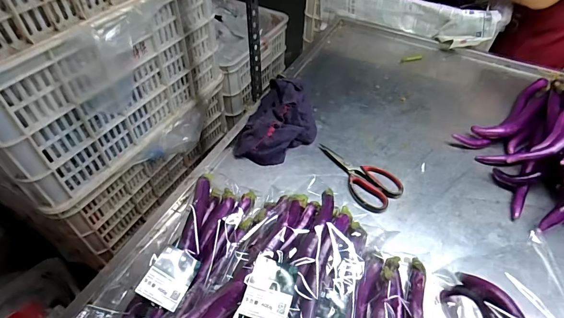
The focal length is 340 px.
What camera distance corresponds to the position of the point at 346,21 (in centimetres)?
111.3

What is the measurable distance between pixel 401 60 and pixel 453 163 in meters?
0.391

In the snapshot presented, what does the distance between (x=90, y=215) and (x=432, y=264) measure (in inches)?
29.74

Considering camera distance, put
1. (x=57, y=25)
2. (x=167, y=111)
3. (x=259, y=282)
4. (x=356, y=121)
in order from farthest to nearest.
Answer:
(x=167, y=111)
(x=356, y=121)
(x=57, y=25)
(x=259, y=282)

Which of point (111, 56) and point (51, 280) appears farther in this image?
point (51, 280)

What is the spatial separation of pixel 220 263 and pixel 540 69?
3.174ft

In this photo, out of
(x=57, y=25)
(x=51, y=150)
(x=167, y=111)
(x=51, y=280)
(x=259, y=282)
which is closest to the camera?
(x=259, y=282)

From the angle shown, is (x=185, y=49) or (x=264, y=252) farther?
(x=185, y=49)

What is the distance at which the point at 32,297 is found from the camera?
3.555 feet

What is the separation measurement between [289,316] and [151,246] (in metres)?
0.263

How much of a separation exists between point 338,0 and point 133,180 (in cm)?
83.4

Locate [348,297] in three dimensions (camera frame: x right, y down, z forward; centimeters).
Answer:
(9.3, 19.2, 46.5)

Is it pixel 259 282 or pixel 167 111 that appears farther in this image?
pixel 167 111

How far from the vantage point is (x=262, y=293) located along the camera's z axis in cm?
43.0

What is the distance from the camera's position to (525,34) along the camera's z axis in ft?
3.382

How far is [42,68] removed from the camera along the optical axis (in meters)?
0.577

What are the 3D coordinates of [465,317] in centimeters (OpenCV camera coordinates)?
(27.5, 23.8, 50.4)

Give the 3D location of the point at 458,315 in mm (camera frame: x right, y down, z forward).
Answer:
(268, 238, 509)

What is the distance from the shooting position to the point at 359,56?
3.350 ft

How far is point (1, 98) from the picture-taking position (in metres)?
0.537

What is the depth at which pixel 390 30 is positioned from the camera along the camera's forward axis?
1069 mm

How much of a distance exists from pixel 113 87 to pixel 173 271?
435mm

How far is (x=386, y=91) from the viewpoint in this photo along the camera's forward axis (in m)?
0.874
